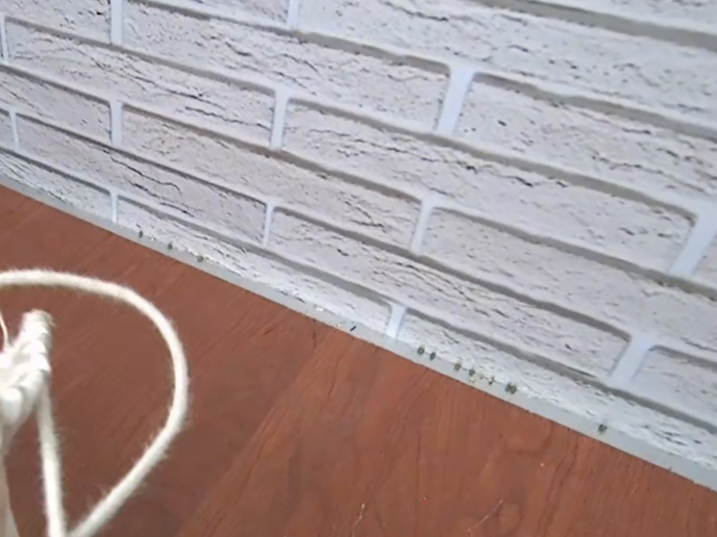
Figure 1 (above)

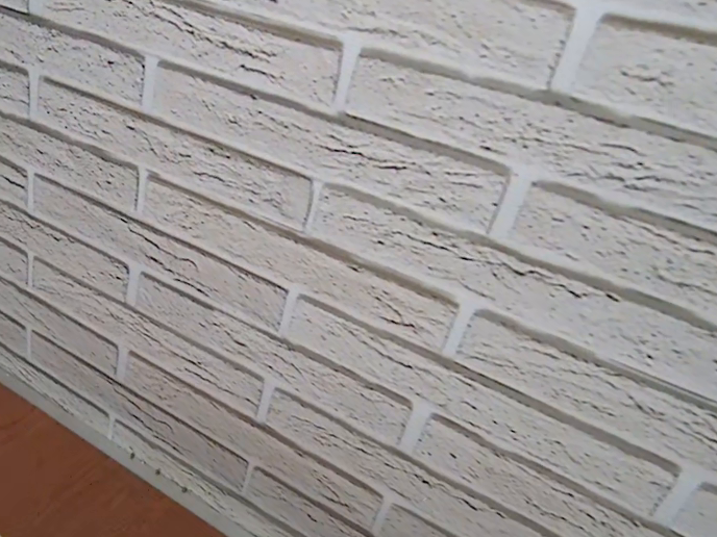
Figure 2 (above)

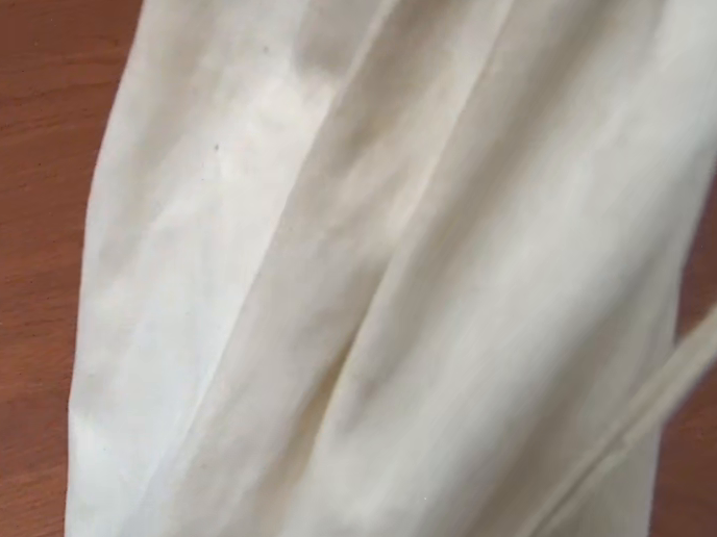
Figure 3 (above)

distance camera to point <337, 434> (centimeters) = 11.4
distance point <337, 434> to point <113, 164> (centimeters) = 6.3
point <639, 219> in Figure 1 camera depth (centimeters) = 55.7
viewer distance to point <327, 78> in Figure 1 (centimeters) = 59.6
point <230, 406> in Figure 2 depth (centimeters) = 69.1
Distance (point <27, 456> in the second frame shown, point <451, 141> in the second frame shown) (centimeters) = 51.9
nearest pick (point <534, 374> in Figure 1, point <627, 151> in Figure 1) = point <627, 151> in Figure 1
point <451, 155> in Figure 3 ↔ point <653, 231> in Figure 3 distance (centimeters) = 2.6
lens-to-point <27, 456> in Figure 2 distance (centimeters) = 69.7
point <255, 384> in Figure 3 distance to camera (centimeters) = 11.7
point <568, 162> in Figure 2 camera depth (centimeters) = 51.4
